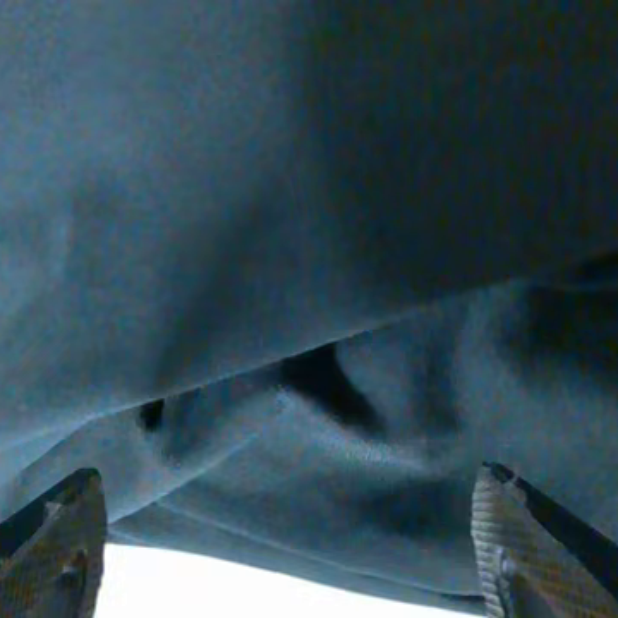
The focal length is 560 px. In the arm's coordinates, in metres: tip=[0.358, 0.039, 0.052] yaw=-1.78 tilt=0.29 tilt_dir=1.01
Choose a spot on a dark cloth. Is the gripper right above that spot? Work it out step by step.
Dark cloth: at (249, 254)
Where the gripper would land: (337, 385)
Offset right in the picture ≈ -0.022 m
Offset up in the picture ≈ 0.032 m
Picture right, in the arm's axes = (cos(yaw), sin(yaw)) = (cos(-1.78), sin(-1.78)) = (-0.208, -0.978)
Picture up, in the arm's axes = (-sin(yaw), cos(yaw)) = (0.978, -0.208)
Move = offset right * picture right + offset up * picture up = -0.022 * (-0.208, -0.978) + 0.032 * (0.978, -0.208) = (0.036, 0.015) m
Target = tip + move = (0.358, 0.039) + (0.036, 0.015) = (0.394, 0.054) m
Length of the move = sqrt(0.036^2 + 0.015^2) = 0.039 m
Lined up (within 0.02 m)? 0.039 >= 0.02, so no
